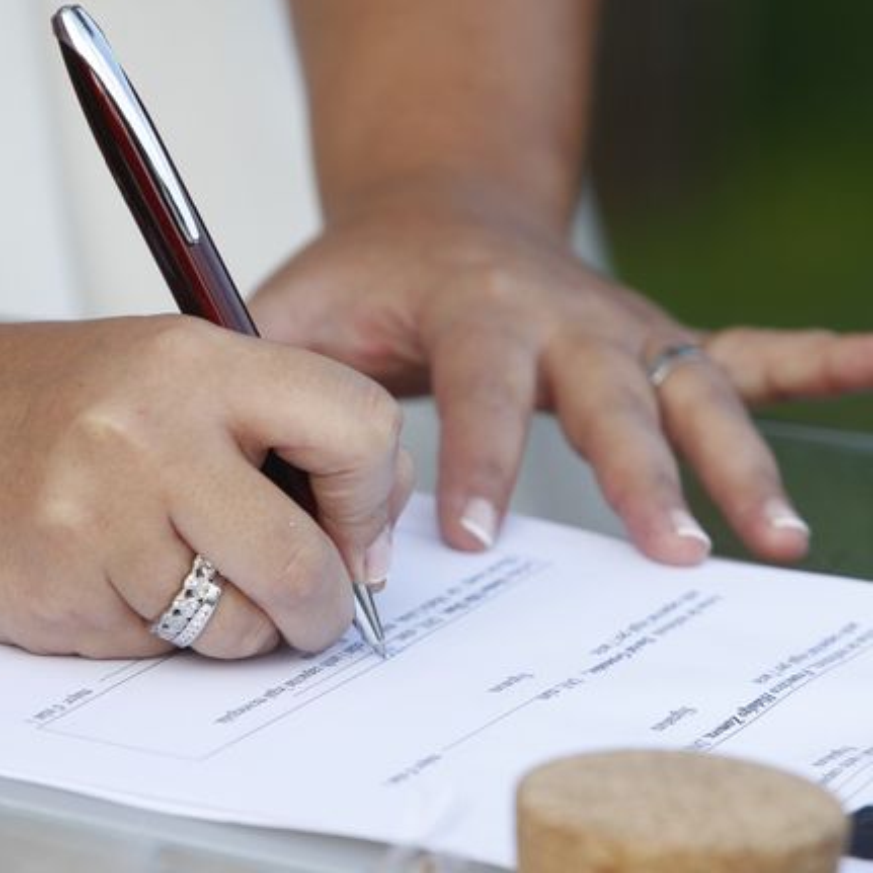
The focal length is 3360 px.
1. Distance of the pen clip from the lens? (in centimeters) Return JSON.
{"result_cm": 62}
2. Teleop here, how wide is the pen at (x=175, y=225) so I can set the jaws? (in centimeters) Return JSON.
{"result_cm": 1}
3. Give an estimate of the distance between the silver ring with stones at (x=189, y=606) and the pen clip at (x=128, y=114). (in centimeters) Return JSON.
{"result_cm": 9}
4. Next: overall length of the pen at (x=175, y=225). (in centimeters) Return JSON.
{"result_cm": 13}
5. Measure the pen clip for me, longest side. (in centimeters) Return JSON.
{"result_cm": 5}
